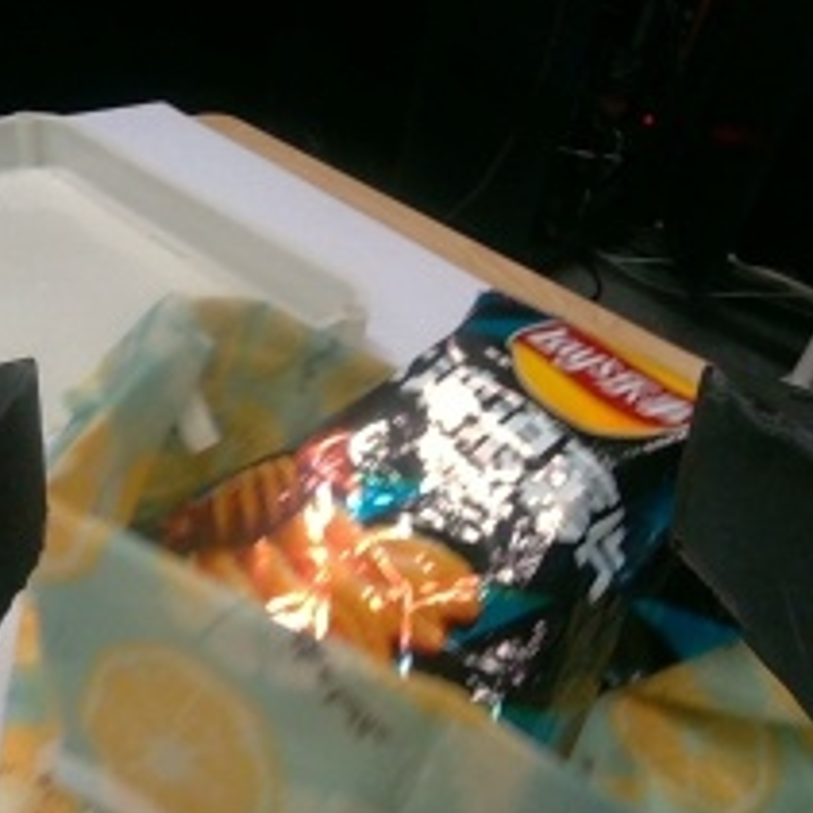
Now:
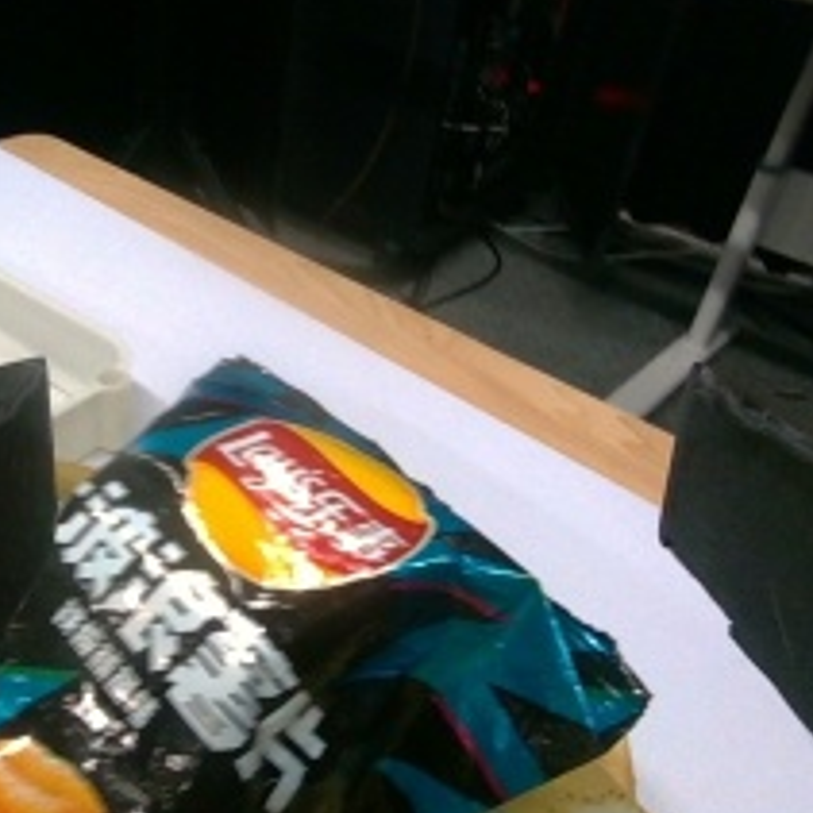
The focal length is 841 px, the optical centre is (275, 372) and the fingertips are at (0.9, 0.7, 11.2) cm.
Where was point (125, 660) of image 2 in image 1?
[480, 474]
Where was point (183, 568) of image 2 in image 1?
[521, 412]
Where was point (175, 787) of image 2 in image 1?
[530, 560]
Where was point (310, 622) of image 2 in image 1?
[628, 457]
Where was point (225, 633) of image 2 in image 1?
[562, 458]
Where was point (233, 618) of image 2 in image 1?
[566, 449]
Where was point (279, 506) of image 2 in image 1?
[588, 380]
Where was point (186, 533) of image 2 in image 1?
[521, 388]
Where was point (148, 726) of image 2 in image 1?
[505, 518]
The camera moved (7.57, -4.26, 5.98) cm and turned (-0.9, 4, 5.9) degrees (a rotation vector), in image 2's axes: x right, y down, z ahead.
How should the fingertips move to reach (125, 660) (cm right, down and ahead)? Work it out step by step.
In image 1: (480, 474)
Lens distortion: small
Without the rotation = (480, 474) rotated by (0.9, -4, -5.9) degrees = (427, 441)
Disparity in x = 427 - 125 = 302 px
Pixels from centre = 427 - 275 = 152 px
Depth = (focal length * move right - pixels from centre * move ahead) / disparity = (841 * 7.57 - 152 * 5.98) / 302 = (6366.37 - 908.96) / 302 = 5457.41 / 302 = 18.1 cm
Right of the camera = (x - centre x) * depth / focal length = (125 - 275) * 18.1 / 841 = -3.2 cm
Down from the camera = (y - centre y) * depth / focal length = (660 - 372) * 18.1 / 841 = 6.2 cm
Offset = (right, down, depth) - fingertips = (-3.2, 6.2, 18.1) - (0.9, 0.7, 11.2) = (-4.1, 5.5, 6.9) cm
Between the fingers? no
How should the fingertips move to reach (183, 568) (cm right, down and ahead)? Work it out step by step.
In image 1: (521, 412)
Lens distortion: small
Without the rotation = (521, 412) rotated by (0.9, -4, -5.9) degrees = (461, 376)
Disparity in x = 461 - 183 = 278 px
Pixels from centre = 461 - 275 = 186 px
Depth = (focal length * move right - pixels from centre * move ahead) / disparity = (841 * 7.57 - 186 * 5.98) / 278 = (6366.37 - 1112.28) / 278 = 5254.09 / 278 = 18.9 cm
Right of the camera = (x - centre x) * depth / focal length = (183 - 275) * 18.9 / 841 = -2.1 cm
Down from the camera = (y - centre y) * depth / focal length = (568 - 372) * 18.9 / 841 = 4.4 cm
Offset = (right, down, depth) - fingertips = (-2.1, 4.4, 18.9) - (0.9, 0.7, 11.2) = (-3.0, 3.7, 7.7) cm
Between the fingers? no
